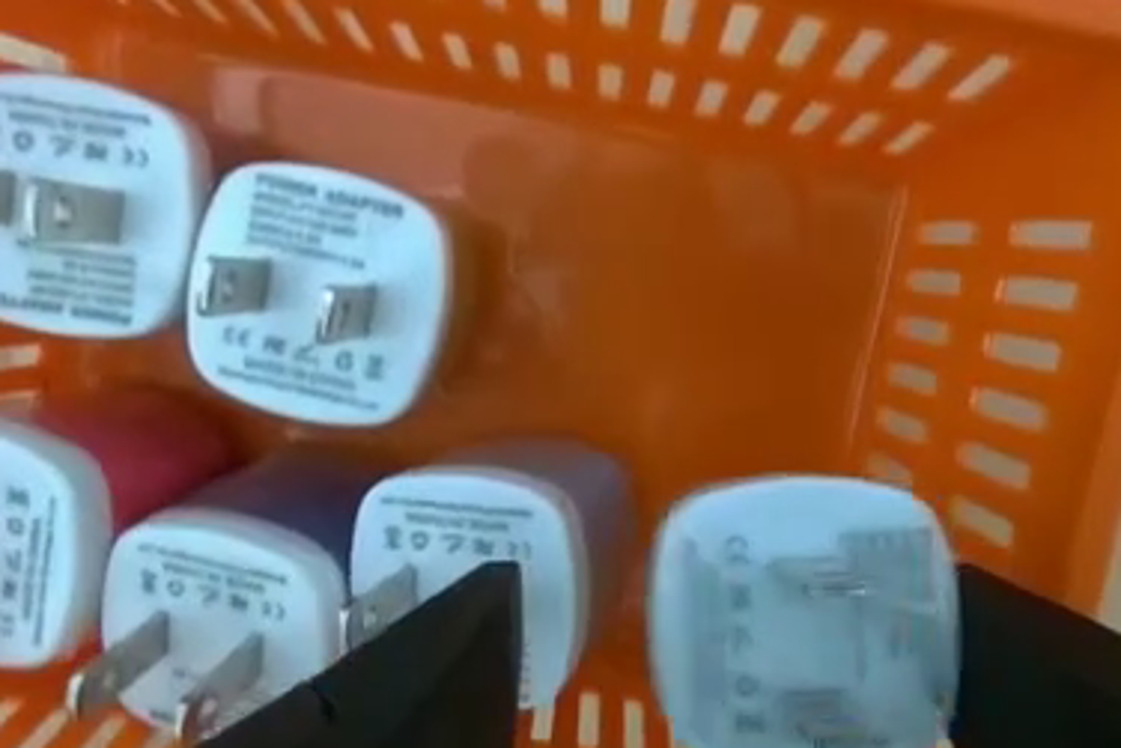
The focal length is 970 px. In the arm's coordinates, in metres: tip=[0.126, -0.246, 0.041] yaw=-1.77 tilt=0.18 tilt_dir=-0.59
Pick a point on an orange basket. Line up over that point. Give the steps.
Orange basket: at (1104, 61)
Spot straight below the gripper: (680, 498)
Offset right in the picture ≈ 0.031 m
Offset up in the picture ≈ 0.056 m
Picture right, in the arm's axes = (cos(yaw), sin(yaw)) = (cos(-1.77), sin(-1.77)) = (-0.198, -0.980)
Picture up, in the arm's axes = (-sin(yaw), cos(yaw)) = (0.980, -0.198)
Move = offset right × picture right + offset up × picture up = 0.031 × (-0.198, -0.980) + 0.056 × (0.980, -0.198) = (0.049, -0.041) m
New position = tip + move = (0.126, -0.246) + (0.049, -0.041) = (0.175, -0.287) m
Length of the move = √(0.049² + (-0.041)²) = 0.064 m
Lined up already (within 0.02 m)? 0.064 ≥ 0.02, so no
